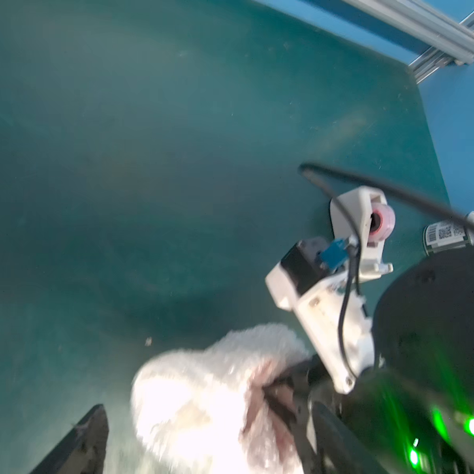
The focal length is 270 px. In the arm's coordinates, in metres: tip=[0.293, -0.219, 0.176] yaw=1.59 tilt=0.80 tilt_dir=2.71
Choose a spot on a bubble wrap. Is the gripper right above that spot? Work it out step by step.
Bubble wrap: pixel (206, 389)
Spot straight below the gripper: (135, 343)
Offset right in the picture ≈ 0.039 m
Offset up in the picture ≈ -0.023 m
Picture right, in the arm's axes = (cos(yaw), sin(yaw)) = (cos(1.59), sin(1.59)) = (-0.019, 1.000)
Picture up, in the arm's axes = (-sin(yaw), cos(yaw)) = (-1.000, -0.019)
Move = offset right × picture right + offset up × picture up = 0.039 × (-0.019, 1.000) + (-0.023) × (-1.000, -0.019) = (0.022, 0.039) m
Goal = tip + move = (0.293, -0.219) + (0.022, 0.039) = (0.315, -0.180) m
Distance to move = √(0.022² + 0.039²) = 0.045 m
Lined up (within 0.02 m)? 0.045 ≥ 0.02, so no
